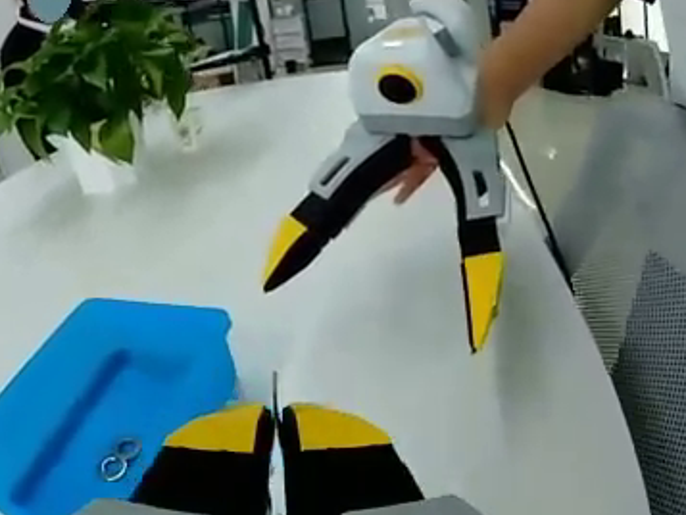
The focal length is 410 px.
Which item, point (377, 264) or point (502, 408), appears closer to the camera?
point (502, 408)

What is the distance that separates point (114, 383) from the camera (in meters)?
0.245

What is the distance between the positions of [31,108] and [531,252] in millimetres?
660

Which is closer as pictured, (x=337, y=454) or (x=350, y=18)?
(x=337, y=454)

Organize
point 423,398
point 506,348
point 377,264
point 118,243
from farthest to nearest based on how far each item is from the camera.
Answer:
point 118,243, point 377,264, point 506,348, point 423,398

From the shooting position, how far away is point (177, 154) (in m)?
0.736

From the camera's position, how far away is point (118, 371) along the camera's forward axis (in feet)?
0.836

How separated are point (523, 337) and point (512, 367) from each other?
0.031 m

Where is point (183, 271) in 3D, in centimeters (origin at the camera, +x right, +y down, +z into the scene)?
(-15.2, 1.5, 37.0)

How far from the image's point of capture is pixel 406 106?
0.220 meters

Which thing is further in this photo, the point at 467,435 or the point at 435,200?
the point at 435,200

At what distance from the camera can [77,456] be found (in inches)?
7.41

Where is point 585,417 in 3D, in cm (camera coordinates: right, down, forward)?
(14.7, 9.6, 19.7)

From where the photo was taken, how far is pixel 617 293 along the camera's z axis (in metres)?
0.276

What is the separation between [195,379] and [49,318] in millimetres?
228

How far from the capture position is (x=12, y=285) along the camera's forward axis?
36.0cm

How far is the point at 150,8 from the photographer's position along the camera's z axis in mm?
494

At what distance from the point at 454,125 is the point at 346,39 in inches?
228.73

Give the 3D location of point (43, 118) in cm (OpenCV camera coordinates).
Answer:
(-41.4, -19.2, 42.9)

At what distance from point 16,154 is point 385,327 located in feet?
9.303

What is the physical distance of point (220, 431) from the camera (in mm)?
91

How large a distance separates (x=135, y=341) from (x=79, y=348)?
42mm

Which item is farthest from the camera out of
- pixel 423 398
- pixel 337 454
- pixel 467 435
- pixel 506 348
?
pixel 506 348
